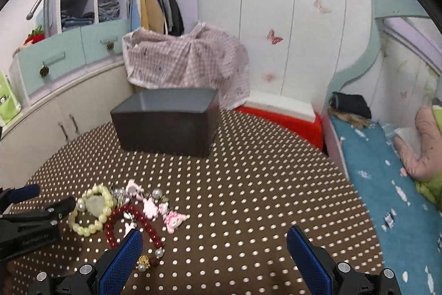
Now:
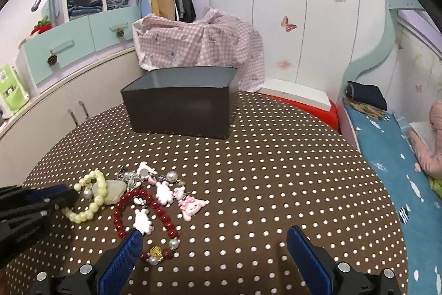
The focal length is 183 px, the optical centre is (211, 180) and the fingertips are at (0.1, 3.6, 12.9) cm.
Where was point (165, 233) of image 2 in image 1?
[151, 244]
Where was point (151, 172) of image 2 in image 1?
[138, 189]
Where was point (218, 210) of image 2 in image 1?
[198, 224]
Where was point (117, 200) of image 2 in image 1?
[109, 214]
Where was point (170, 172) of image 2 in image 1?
[155, 189]
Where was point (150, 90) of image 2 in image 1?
[137, 112]
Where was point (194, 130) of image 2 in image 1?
[177, 149]
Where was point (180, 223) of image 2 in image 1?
[164, 235]
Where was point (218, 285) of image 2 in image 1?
[199, 288]
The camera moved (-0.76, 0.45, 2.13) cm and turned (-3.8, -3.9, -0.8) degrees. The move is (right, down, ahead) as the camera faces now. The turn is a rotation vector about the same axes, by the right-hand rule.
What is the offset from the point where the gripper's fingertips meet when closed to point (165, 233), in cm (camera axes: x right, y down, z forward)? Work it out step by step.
Same point in image 1: (151, 244)
Lens distortion: small
With the camera's turn undone = (151, 244) rotated by (3.8, 3.9, 0.8) degrees = (165, 229)
Disparity in y = 229 − 233 = -4 px, too small to triangulate
Depth by eye ≈ 14.6 cm
Right of the camera ≈ -3.9 cm
Down from the camera ≈ 4.4 cm
Offset = (right, down, depth) − fingertips = (-3.9, 4.4, 14.6) − (0.1, 3.6, 12.9) = (-4.0, 0.8, 1.7) cm
Is that point where the fingertips would close? maybe
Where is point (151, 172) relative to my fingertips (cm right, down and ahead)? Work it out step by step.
Same point in image 1: (138, 189)
Lens distortion: small
With the camera's turn undone = (138, 189) rotated by (3.8, 3.9, 0.8) degrees = (152, 176)
Disparity in y = 176 − 172 = 4 px, too small to triangulate
Depth by eye ≈ 18.4 cm
Right of the camera ≈ -6.3 cm
Down from the camera ≈ -0.9 cm
Offset = (right, down, depth) − fingertips = (-6.3, -0.9, 18.4) − (0.1, 3.6, 12.9) = (-6.4, -4.5, 5.5) cm
Is that point where the fingertips would close? no
